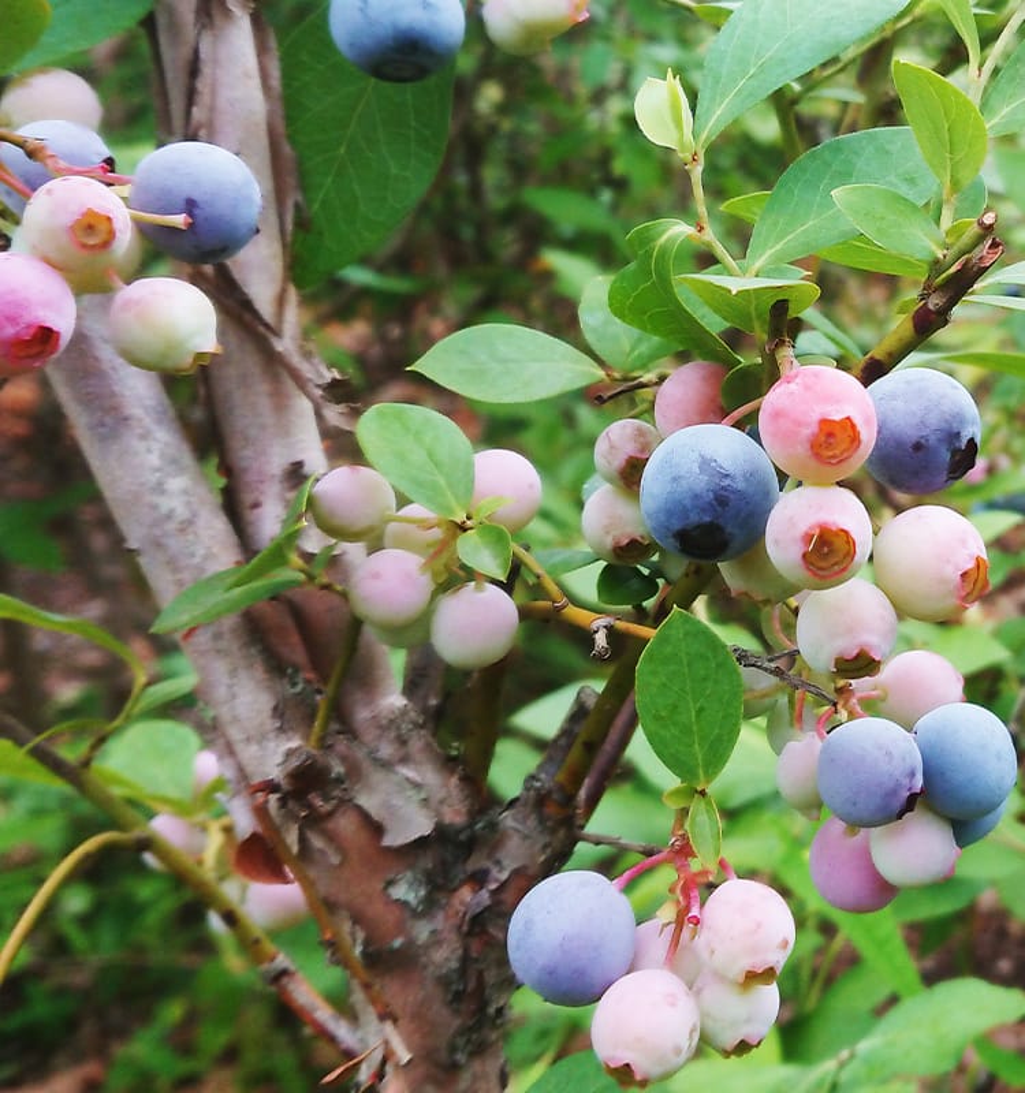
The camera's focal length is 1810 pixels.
longest side of the cluster of berries @ (655, 967): 3.1 centimeters.
the green leaf @ (506, 364) tip-to-tip length: 2.7 centimeters.
estimated width of the green leaf @ (506, 364): 1.1 centimeters.
the ripe blue blueberry @ (708, 492)_width: 1.5 centimeters.
the unripe pink berry @ (817, 424) distance from lens: 19.6 centimeters.
the green leaf @ (506, 364) or the cluster of berries @ (655, 967) farther away: The green leaf.
distance from the cluster of berries @ (655, 967) to the green leaf @ (506, 364): 8.4 centimeters.
